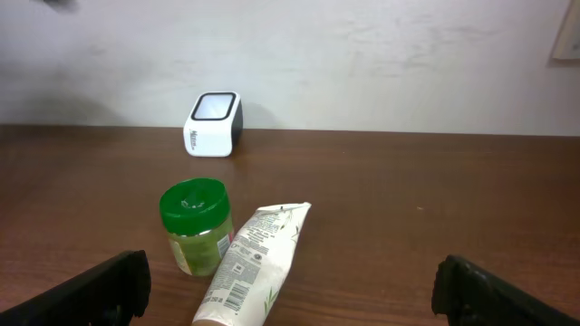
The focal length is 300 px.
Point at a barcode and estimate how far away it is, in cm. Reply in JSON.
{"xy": [238, 293], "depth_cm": 23.7}
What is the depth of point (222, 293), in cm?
23.4
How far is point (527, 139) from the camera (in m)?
0.551
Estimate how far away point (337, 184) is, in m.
0.447
